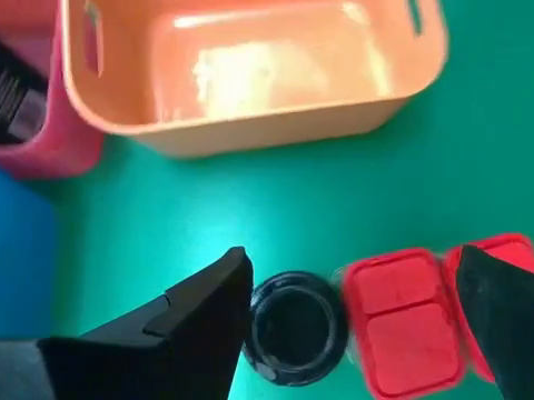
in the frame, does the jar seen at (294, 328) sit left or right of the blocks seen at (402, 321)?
Left.

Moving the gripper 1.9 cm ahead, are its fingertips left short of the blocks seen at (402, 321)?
Yes.

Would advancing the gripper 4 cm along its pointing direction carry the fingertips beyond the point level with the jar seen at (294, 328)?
Yes.

